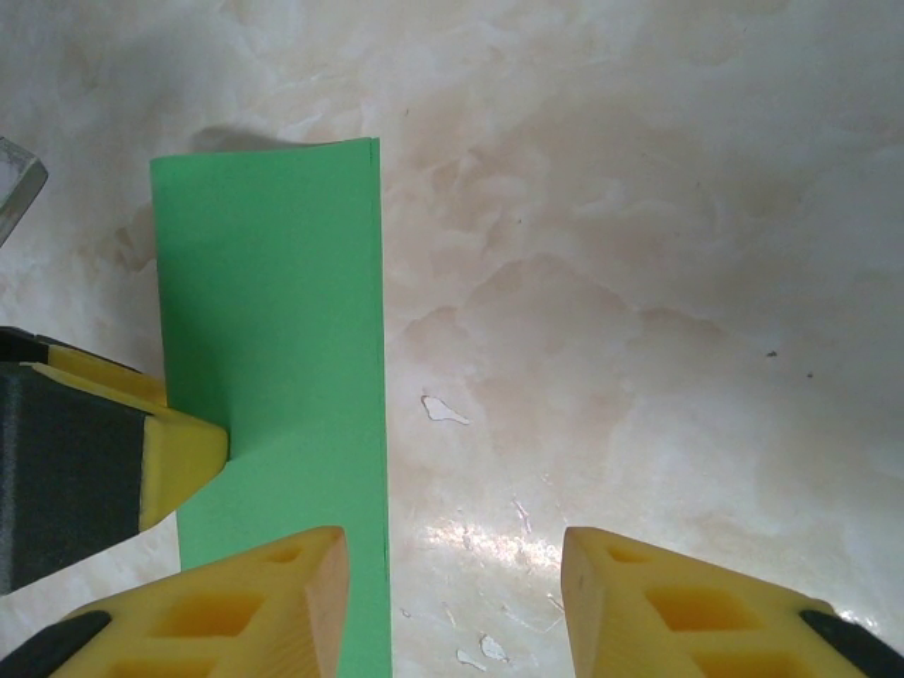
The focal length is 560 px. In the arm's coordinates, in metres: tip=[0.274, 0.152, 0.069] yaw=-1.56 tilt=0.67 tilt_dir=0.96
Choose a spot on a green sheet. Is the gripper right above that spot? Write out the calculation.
Green sheet: at (271, 262)
Going straight down, the gripper lands at: (580, 465)
Offset right in the image ≈ -0.109 m
Offset up in the image ≈ 0.056 m
Image right, in the arm's axes = (cos(yaw), sin(yaw)) = (cos(-1.56), sin(-1.56)) = (0.011, -1.000)
Image up, in the arm's axes = (-sin(yaw), cos(yaw)) = (1.000, 0.011)
Move = offset right × image right + offset up × image up = -0.109 × (0.011, -1.000) + 0.056 × (1.000, 0.011) = (0.055, 0.110) m
Goal = tip + move = (0.274, 0.152) + (0.055, 0.110) = (0.329, 0.262) m
Length of the move = √(0.055² + 0.110²) = 0.123 m
Lined up (within 0.02 m)? 0.123 ≥ 0.02, so no
